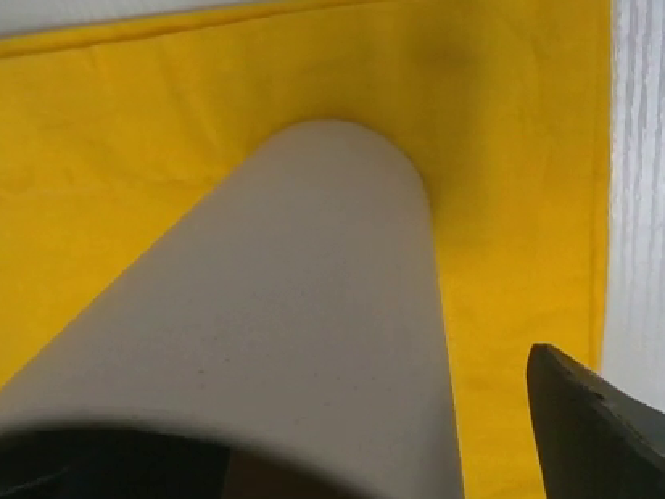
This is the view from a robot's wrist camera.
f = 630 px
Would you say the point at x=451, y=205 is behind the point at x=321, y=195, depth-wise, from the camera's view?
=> Yes.
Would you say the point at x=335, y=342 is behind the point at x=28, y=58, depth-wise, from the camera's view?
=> No.
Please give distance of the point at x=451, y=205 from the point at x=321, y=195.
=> 7.1 cm.
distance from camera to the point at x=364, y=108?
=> 18.7 cm.
